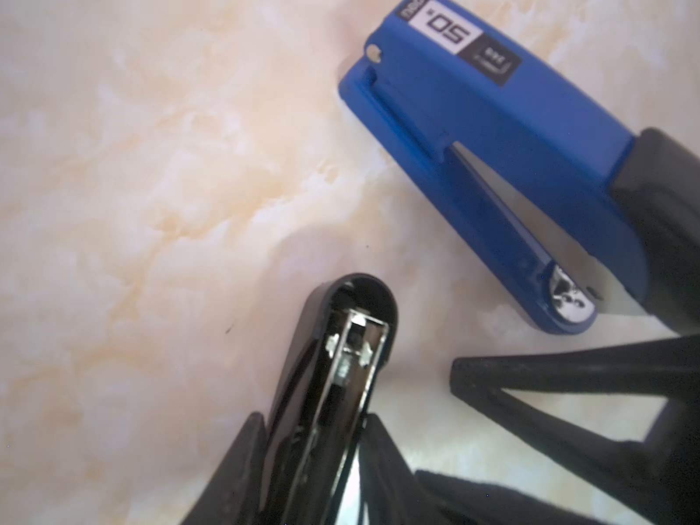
what depth is the surface at (x=515, y=276) at
(Unit: inches)

5.5 inches

How much distance separates the camera from the surface at (x=119, y=491)? (Unit: inches)

3.5 inches

what is distance of the surface at (x=449, y=79) to the camera
(Unit: inches)

3.9 inches

How much distance separates the camera from the surface at (x=449, y=499)? (Unit: inches)

3.2 inches

please estimate depth for the surface at (x=25, y=61)
(Unit: inches)

3.4 inches

Along the viewing direction, how far away is the surface at (x=47, y=383)? (Unit: inches)

3.3 inches

Need depth of the surface at (x=642, y=63) from the camera. (Unit: inches)

7.4 inches

